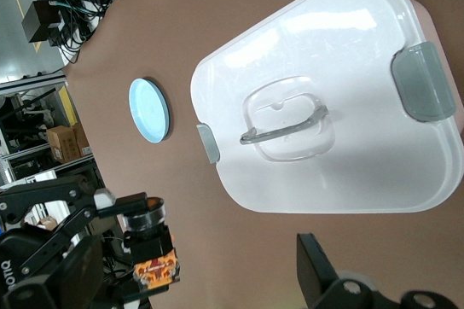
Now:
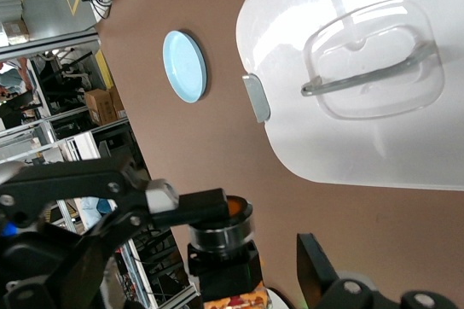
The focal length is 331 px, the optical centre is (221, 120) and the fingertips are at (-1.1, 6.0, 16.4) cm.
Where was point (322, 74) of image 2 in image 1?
[257, 126]
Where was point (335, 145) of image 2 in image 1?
[269, 181]
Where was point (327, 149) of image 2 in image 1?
[263, 185]
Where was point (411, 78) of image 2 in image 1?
[315, 131]
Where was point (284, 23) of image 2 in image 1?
[227, 86]
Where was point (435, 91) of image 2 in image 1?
[330, 141]
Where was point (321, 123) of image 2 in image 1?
[258, 164]
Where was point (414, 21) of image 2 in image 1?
[313, 91]
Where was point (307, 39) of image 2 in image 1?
[245, 99]
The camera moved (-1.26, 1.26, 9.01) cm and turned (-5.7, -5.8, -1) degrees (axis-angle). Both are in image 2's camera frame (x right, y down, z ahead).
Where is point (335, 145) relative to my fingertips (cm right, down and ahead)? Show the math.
Same point in image 1: (269, 181)
Lens distortion: small
With the camera's turn undone = (269, 181) rotated by (5.7, 5.8, 1) degrees = (302, 149)
Disparity in x = 302 − 335 = -33 px
Pixels from centre = 302 − 221 = 81 px
Depth = (focal length × move right − pixels from centre × move ahead) / disparity = (331 × (-1.26) − 81 × 9.01) / (-33) = (-417.06 − 729.81) / (-33) = -1146.87 / (-33) = 34.8 cm
Right of the camera = (x − centre x) × depth / focal length = (335 − 221) × 34.8 / 331 = 12.0 cm
Down from the camera = (y − centre y) × depth / focal length = (145 − 120) × 34.8 / 331 = 2.6 cm
From the fingertips = (right, down, depth) − fingertips = (12.0, 2.6, 34.8) − (-1.1, 6.0, 16.4) = (13.1, -3.4, 18.4) cm
Would closing now pinch that exact spot? no
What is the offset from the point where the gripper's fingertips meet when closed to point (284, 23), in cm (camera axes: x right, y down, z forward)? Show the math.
Same point in image 1: (227, 86)
Lens distortion: small
With the camera's turn undone = (227, 86) rotated by (5.7, 5.8, 1) degrees = (262, 52)
Disparity in y = 52 − 23 = 29 px
Pixels from centre = 52 − 120 = -68 px
Depth = (focal length × move down − pixels from centre × move ahead) / disparity = (331 × 1.26 − (-68) × 9.01) / 29 = (417.06 − (-612.68)) / 29 = 1029.74 / 29 = 35.5 cm
Right of the camera = (x − centre x) × depth / focal length = (284 − 221) × 35.5 / 331 = 6.8 cm
Down from the camera = (y − centre y) × depth / focal length = (23 − 120) × 35.5 / 331 = -10.4 cm
From the fingertips = (right, down, depth) − fingertips = (6.8, -10.4, 35.5) − (-1.1, 6.0, 16.4) = (7.9, -16.4, 19.1) cm
Would closing now pinch that exact spot? no
